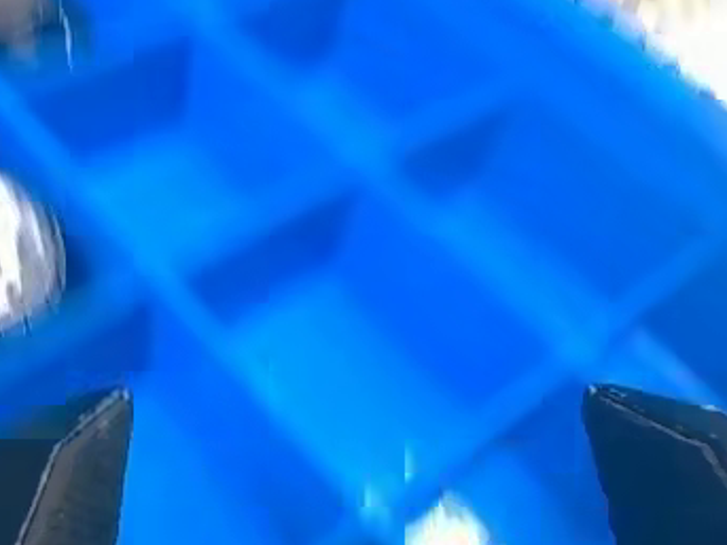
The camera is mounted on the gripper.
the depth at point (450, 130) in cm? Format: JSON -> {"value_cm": 18.7}
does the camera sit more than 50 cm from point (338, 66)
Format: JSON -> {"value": false}
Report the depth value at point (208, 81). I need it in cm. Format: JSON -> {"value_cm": 19.3}
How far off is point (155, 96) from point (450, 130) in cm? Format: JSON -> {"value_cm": 6.8}
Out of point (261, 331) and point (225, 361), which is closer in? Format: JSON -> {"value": "point (225, 361)"}
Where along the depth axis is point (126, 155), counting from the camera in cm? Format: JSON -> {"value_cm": 19.5}
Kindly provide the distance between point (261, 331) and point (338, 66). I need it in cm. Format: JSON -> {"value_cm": 9.0}
